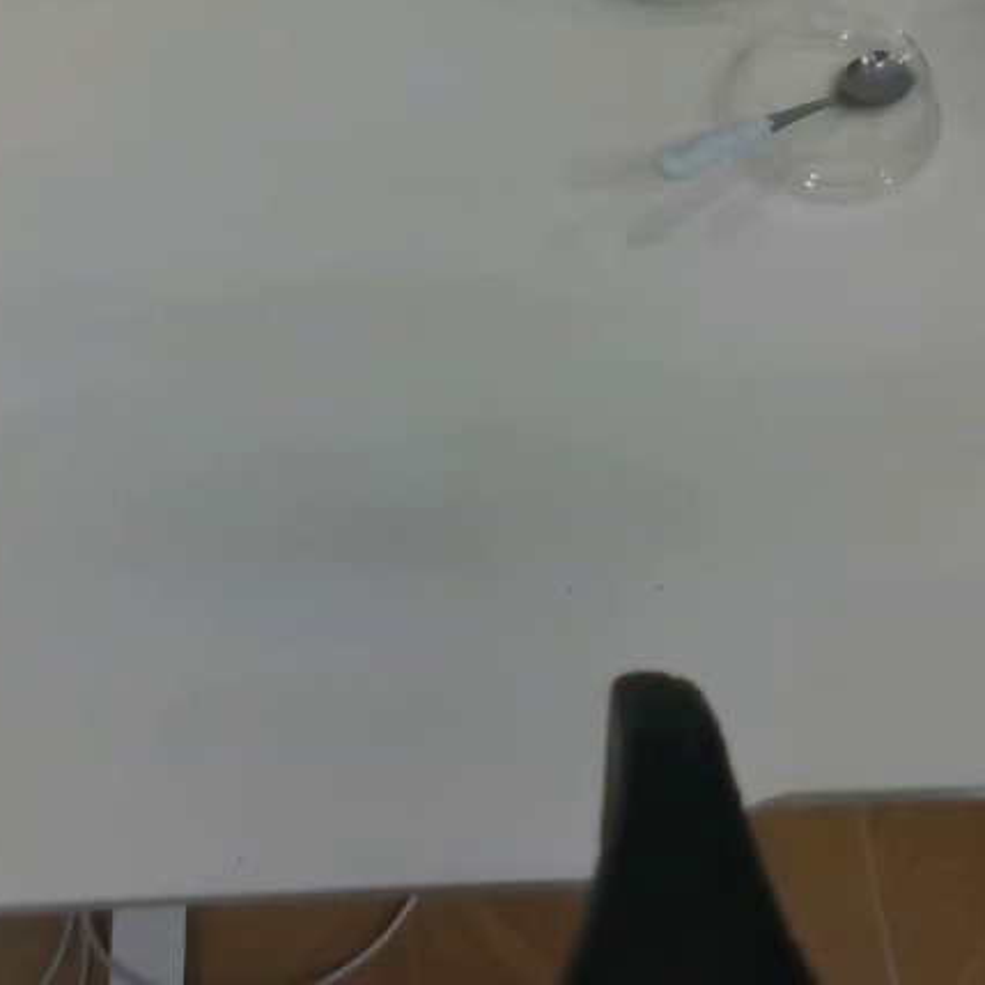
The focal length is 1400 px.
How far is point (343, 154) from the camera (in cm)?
56.2
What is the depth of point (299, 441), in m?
0.508
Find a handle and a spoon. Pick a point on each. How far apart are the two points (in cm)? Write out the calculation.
Handle: pixel (685, 159), depth ~ 56.0 cm
Spoon: pixel (873, 79), depth ~ 57.7 cm
Offset in the image plane ~ 8.7 cm
Depth offset = 57.7 - 56.0 = 1.7 cm
Total distance = sqrt(offset in the image plane**2 + depth offset**2) = sqrt(8.7**2 + 1.7**2) = 8.9 cm
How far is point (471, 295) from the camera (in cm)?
53.6
